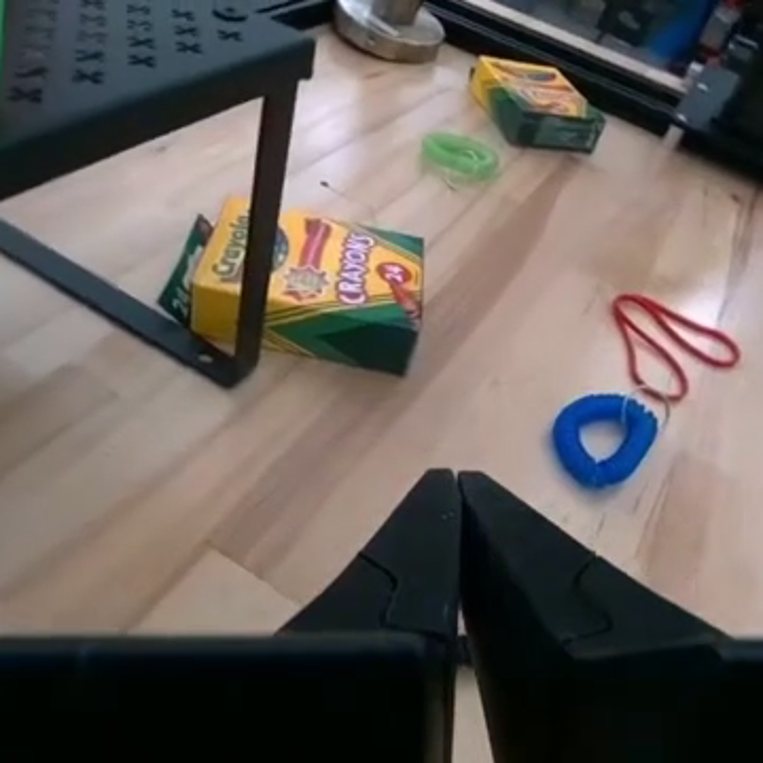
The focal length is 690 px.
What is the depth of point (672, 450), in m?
0.311
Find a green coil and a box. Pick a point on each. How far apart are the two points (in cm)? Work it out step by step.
Green coil: at (463, 160), depth ≈ 45.6 cm
Box: at (543, 115), depth ≈ 49.7 cm
Difference across the image ≈ 7.8 cm
Depth difference = 49.7 - 45.6 = 4.1 cm
Total distance = sqrt(difference across the image^2 + depth difference^2) = sqrt(7.8^2 + 4.1^2) = 8.8 cm
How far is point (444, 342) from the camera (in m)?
0.329
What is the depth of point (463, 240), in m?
0.396
